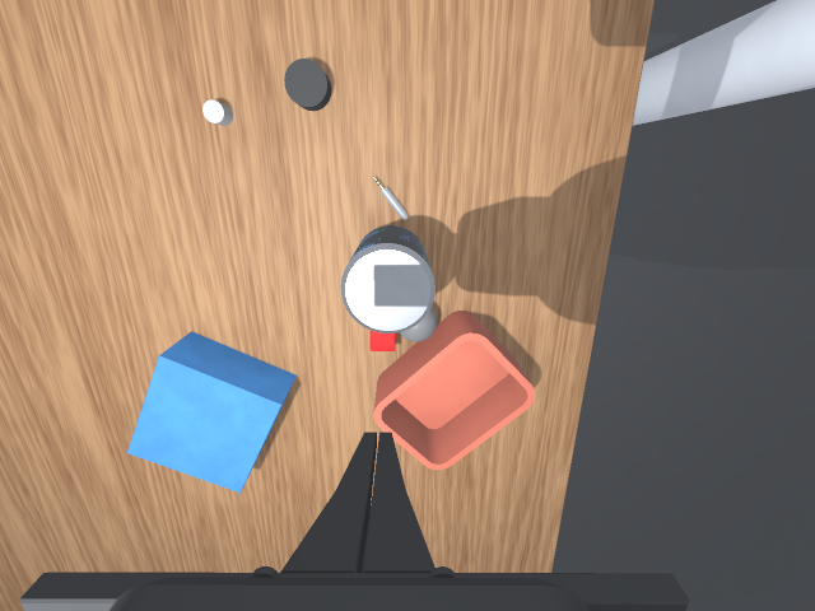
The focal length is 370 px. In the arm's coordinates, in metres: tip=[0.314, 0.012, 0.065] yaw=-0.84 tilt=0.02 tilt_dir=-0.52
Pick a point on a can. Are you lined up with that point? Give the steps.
Can: at (389, 281)
Where the gripper would land: (390, 295)
Offset right in the picture ≈ -0.001 m
Offset up in the picture ≈ 0.011 m
Picture right, in the arm's axes = (cos(yaw), sin(yaw)) = (cos(-0.84), sin(-0.84)) = (0.667, -0.745)
Picture up, in the arm's axes = (-sin(yaw), cos(yaw)) = (0.745, 0.667)
Move = offset right · picture right + offset up · picture up = -0.001 · (0.667, -0.745) + 0.011 · (0.745, 0.667) = (0.008, 0.008) m
Target = tip + move = (0.314, 0.012) + (0.008, 0.008) = (0.322, 0.020) m
Length of the move = √(0.008² + 0.008²) = 0.011 m
Lined up (within 0.02 m)? 0.011 < 0.02, so yes
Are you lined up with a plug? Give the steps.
Plug: at (391, 200)
Where the gripper would land: (390, 295)
Offset right in the picture ≈ 0.000 m
Offset up in the picture ≈ 0.064 m
Picture right, in the arm's axes = (cos(yaw), sin(yaw)) = (cos(-0.84), sin(-0.84)) = (0.667, -0.745)
Picture up, in the arm's axes = (-sin(yaw), cos(yaw)) = (0.745, 0.667)
Move = offset right · picture right + offset up · picture up = 0.000 · (0.667, -0.745) + 0.064 · (0.745, 0.667) = (0.048, 0.043) m
Target = tip + move = (0.314, 0.012) + (0.048, 0.043) = (0.362, 0.055) m
Length of the move = √(0.048² + 0.043²) = 0.064 m
Lined up (within 0.02 m)? 0.064 ≥ 0.02, so no
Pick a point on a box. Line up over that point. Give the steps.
Box: at (209, 411)
Where the gripper would land: (390, 295)
Offset right in the picture ≈ -0.187 m
Offset up in the picture ≈ -0.140 m
Picture right, in the arm's axes = (cos(yaw), sin(yaw)) = (cos(-0.84), sin(-0.84)) = (0.667, -0.745)
Picture up, in the arm's axes = (-sin(yaw), cos(yaw)) = (0.745, 0.667)
Move = offset right · picture right + offset up · picture up = -0.187 · (0.667, -0.745) + (-0.140) · (0.745, 0.667) = (-0.229, 0.046) m
Target = tip + move = (0.314, 0.012) + (-0.229, 0.046) = (0.085, 0.058) m
Length of the move = √((-0.229)² + 0.046²) = 0.234 m
Already lined up (within 0.02 m)? 0.234 ≥ 0.02, so no
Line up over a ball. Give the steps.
Ball: at (422, 329)
Where the gripper would land: (390, 295)
Offset right in the picture ≈ 0.029 m
Offset up in the picture ≈ -0.057 m
Picture right, in the arm's axes = (cos(yaw), sin(yaw)) = (cos(-0.84), sin(-0.84)) = (0.667, -0.745)
Picture up, in the arm's axes = (-sin(yaw), cos(yaw)) = (0.745, 0.667)
Move = offset right · picture right + offset up · picture up = 0.029 · (0.667, -0.745) + (-0.057) · (0.745, 0.667) = (-0.023, -0.060) m
Target = tip + move = (0.314, 0.012) + (-0.023, -0.060) = (0.291, -0.048) m
Length of the move = √((-0.023)² + (-0.060)²) = 0.064 m
Already lined up (within 0.02 m)? 0.064 ≥ 0.02, so no
